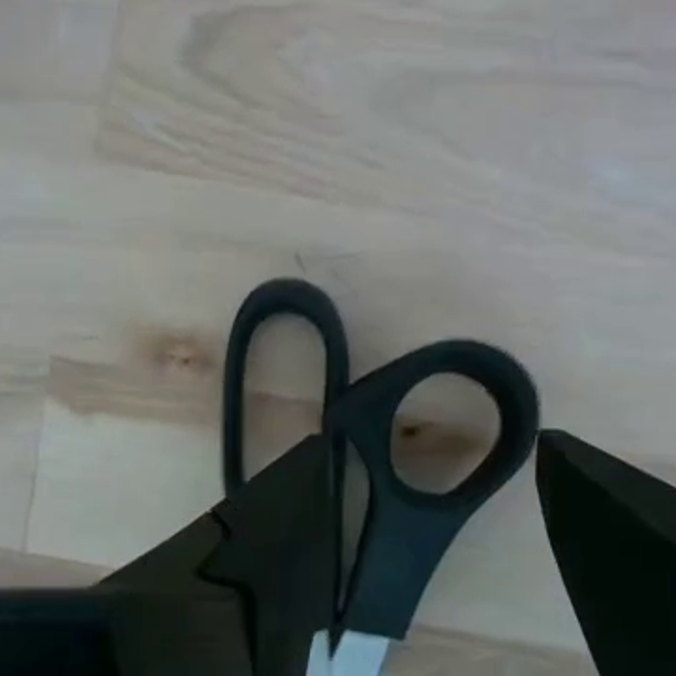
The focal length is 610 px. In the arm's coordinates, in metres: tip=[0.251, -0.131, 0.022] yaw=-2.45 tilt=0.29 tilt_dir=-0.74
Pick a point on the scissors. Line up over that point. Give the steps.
Scissors: pixel (414, 522)
Going straight down, the gripper lands at: (424, 417)
Error right in the picture: about -0.002 m
Error up in the picture: about -0.022 m
Picture right, in the arm's axes = (cos(yaw), sin(yaw)) = (cos(-2.45), sin(-2.45)) = (-0.770, -0.638)
Picture up, in the arm's axes = (-sin(yaw), cos(yaw)) = (0.638, -0.770)
Move = error right * picture right + error up * picture up = -0.002 * (-0.770, -0.638) + (-0.022) * (0.638, -0.770) = (-0.012, 0.018) m
Target = tip + move = (0.251, -0.131) + (-0.012, 0.018) = (0.239, -0.113) m
Length of the move = sqrt((-0.012)^2 + 0.018^2) = 0.022 m
Already lined up (within 0.02 m)? 0.022 >= 0.02, so no
